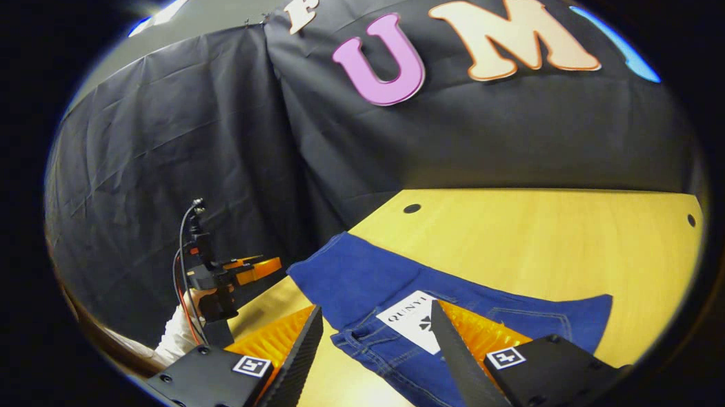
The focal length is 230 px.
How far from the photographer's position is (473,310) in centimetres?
24.0

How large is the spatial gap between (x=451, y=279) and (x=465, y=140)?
0.440 m

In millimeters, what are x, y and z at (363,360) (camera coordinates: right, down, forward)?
(-2, 206, 199)

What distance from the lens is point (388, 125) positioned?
0.726 metres

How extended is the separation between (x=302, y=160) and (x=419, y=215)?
0.864 m

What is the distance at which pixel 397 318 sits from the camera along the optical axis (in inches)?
10.46

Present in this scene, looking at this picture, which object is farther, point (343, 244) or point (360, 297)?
point (343, 244)

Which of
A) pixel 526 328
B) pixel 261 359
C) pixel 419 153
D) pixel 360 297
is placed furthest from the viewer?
pixel 419 153

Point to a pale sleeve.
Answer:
(177, 335)

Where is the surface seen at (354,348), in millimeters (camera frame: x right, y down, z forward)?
(-13, 201, 219)

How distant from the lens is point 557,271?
241 mm

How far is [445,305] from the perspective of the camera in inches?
4.92

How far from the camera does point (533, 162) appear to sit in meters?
0.442

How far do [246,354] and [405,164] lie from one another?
0.761 m

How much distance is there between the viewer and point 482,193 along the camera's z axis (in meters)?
0.595

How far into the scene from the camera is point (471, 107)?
0.493 meters

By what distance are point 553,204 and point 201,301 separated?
771mm

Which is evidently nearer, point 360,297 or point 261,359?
point 261,359
